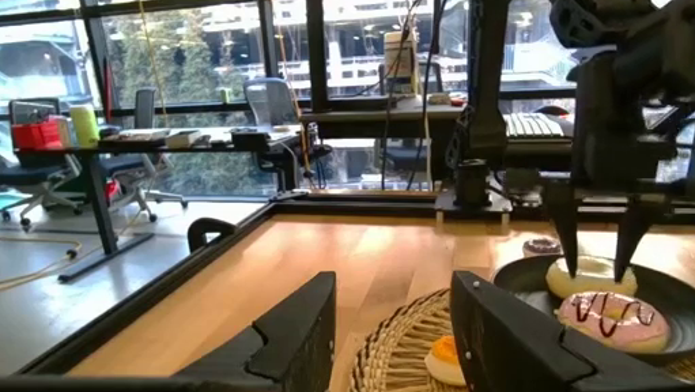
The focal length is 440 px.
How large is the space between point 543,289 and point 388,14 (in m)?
2.82

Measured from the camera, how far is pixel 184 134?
241.1 centimetres

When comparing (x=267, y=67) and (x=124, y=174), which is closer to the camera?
(x=267, y=67)

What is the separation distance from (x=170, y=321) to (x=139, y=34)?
151.26 inches

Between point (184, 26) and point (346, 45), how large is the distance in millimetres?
1376

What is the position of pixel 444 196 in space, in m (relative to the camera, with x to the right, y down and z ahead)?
(0.177, 0.002, 0.805)

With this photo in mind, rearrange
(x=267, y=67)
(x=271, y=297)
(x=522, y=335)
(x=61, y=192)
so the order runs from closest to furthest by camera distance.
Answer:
(x=522, y=335) → (x=271, y=297) → (x=267, y=67) → (x=61, y=192)

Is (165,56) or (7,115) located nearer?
(165,56)

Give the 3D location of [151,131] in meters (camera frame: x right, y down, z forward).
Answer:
(-1.132, -0.372, 2.584)

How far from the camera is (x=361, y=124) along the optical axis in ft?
3.73

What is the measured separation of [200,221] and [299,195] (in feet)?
0.76

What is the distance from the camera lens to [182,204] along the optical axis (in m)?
4.08

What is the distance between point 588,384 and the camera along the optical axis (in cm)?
5.5

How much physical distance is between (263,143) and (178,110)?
197.1cm

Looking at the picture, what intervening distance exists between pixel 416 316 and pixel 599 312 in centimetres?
17.1

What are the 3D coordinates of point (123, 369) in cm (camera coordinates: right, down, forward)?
(-21.0, 16.3, 40.8)

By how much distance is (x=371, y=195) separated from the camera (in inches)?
33.79

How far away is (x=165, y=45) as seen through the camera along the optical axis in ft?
11.98

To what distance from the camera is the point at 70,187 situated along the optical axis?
4273mm

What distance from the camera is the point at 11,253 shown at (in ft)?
11.32

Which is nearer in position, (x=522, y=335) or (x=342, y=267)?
(x=522, y=335)

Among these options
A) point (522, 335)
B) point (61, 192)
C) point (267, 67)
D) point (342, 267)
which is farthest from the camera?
point (61, 192)

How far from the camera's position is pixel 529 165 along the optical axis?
3.336 feet
